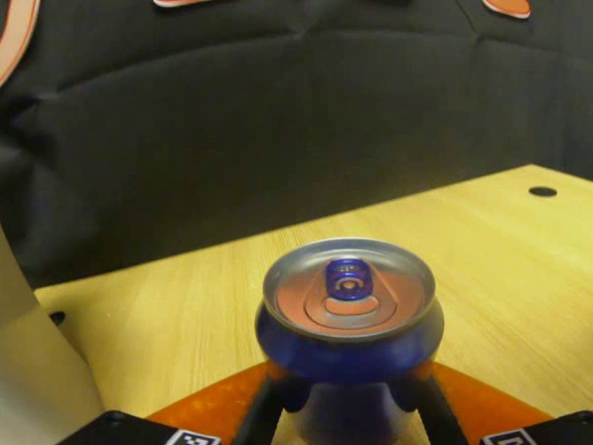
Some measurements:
Depth order question: does the can @ [350, 334] come after pixel [412, 230] going away from the camera? (Y/N) N
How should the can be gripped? Gently around its sides, kept upright.
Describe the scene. A gripper with orange and black fingers is around a dark blue drink can with a silver rim and a blue pull tab. Beyond it is a light wooden surface with dark round holes, backed by a black covering. A pale, smooth object is partly visible at the left edge.
what depth is pixel [309, 154] at
Give it in centimeters. 47.1
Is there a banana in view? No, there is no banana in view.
Give me the depth of pixel [258, 420]. Give it in centimeters. 9.1
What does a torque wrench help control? How tightly a bolt is fastened.
dist pixel [447, 33] to the can @ [350, 334], in centimeters? 54.9
